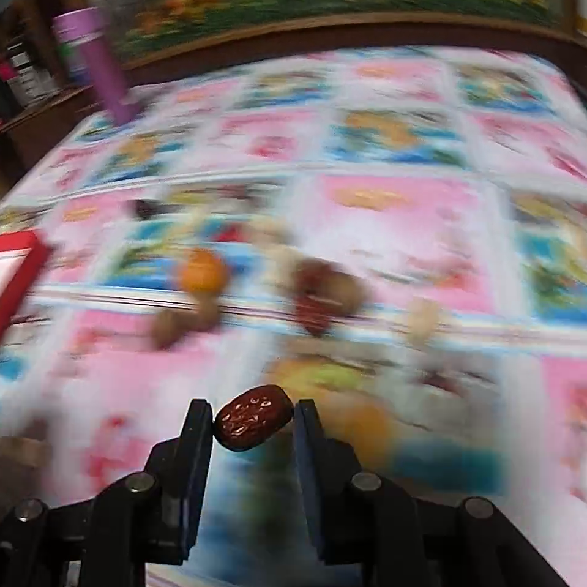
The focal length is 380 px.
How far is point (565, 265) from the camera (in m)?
0.173
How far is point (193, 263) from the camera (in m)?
0.214
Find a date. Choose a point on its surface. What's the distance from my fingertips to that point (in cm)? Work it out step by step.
Where the fingertips would meet: pixel (255, 416), depth ≈ 12.9 cm
Date: pixel (254, 424), depth ≈ 11.7 cm
Ahead = object depth − fingertip depth = 11.7 − 12.9 = -1.2 cm
Right of the fingertips ≈ 0.0 cm
Down from the fingertips ≈ -0.1 cm
Distance = √(ahead² + right² + down²) = √((-1.2)² + 0.0² + (-0.1)²) = 1.2 cm
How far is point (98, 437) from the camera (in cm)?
18.3
